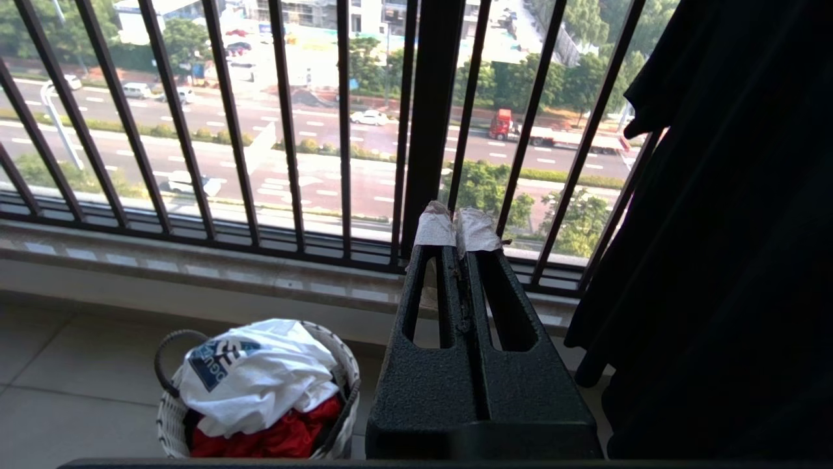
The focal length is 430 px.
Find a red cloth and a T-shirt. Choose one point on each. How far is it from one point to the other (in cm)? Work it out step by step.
Red cloth: pixel (273, 437), depth ≈ 75.0 cm
T-shirt: pixel (260, 374), depth ≈ 76.6 cm
Offset in the image plane ≈ 11.0 cm
Depth offset = 76.6 - 75.0 = 1.6 cm
Total distance = sqrt(offset in the image plane^2 + depth offset^2) = sqrt(11.0^2 + 1.6^2) = 11.1 cm
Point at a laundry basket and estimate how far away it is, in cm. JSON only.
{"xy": [170, 423], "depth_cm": 81.2}
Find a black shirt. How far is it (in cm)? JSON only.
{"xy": [735, 228], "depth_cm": 39.7}
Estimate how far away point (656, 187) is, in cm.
49.1
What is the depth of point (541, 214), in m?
1.052
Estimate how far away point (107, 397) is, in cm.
114.7
